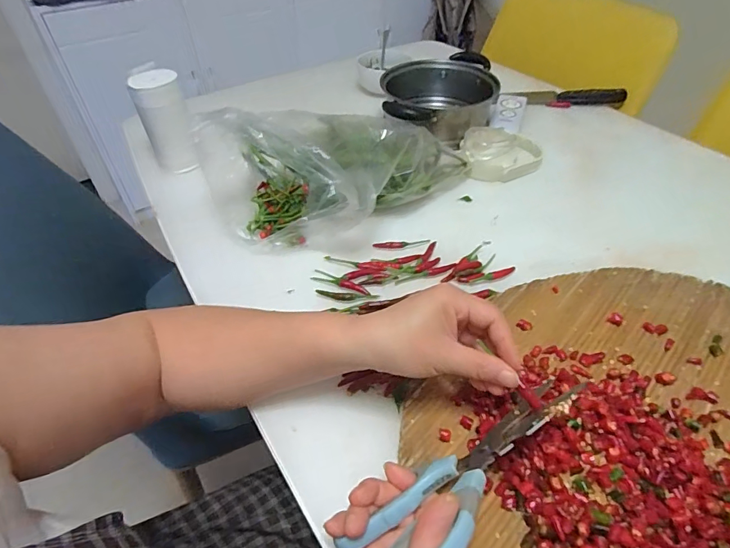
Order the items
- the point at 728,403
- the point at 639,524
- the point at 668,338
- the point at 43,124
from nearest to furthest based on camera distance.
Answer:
the point at 639,524 < the point at 728,403 < the point at 668,338 < the point at 43,124

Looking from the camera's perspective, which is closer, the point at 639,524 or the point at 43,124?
the point at 639,524

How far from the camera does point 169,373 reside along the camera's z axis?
367mm

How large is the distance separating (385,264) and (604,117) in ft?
1.797

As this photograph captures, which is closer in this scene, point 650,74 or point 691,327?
point 691,327

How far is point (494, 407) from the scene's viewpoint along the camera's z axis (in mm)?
376

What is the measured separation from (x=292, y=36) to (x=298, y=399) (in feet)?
5.303

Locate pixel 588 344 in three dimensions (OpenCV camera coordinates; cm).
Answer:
(21.9, 6.9, 43.3)

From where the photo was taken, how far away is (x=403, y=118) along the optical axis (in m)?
0.652

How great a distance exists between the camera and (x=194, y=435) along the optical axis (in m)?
0.714

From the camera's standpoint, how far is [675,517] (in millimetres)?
311

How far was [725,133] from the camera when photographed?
2.486 ft

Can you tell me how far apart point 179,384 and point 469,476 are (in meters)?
0.241

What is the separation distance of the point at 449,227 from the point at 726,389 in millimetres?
329

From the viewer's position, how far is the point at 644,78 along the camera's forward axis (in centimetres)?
80.5

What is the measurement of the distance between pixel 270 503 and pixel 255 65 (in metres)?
1.618

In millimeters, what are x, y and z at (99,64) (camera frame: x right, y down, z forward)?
(-840, -662, 1399)

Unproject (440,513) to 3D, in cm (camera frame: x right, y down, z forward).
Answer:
(4.2, 13.4, 24.7)

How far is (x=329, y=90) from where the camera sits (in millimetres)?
1027

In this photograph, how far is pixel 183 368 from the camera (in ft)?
1.210

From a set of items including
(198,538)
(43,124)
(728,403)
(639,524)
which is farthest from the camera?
(43,124)

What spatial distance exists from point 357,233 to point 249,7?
1.378 metres

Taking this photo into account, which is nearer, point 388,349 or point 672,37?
point 388,349
